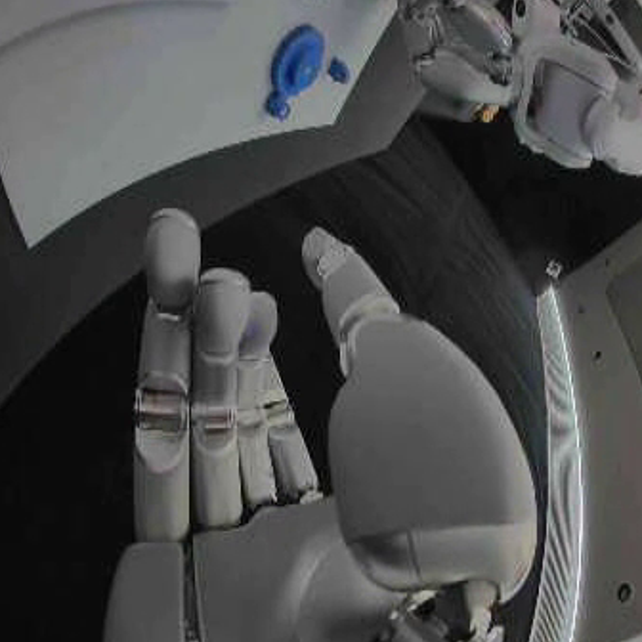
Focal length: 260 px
(1) Compute the depth difference, pixel (x=507, y=180) minus pixel (x=539, y=461). A rough figure will do.
Solution: 0.9 m
(2) Could you check which is nearer to the camera, pixel (x=446, y=283) or pixel (x=436, y=107)?
Solution: pixel (x=436, y=107)
(3) Which lies at the greater depth: pixel (x=534, y=302) or pixel (x=436, y=241)?
Solution: pixel (x=534, y=302)
(4) I want to know how far pixel (x=362, y=178) is from the camera. A rough figure will do.
Solution: 1.4 m
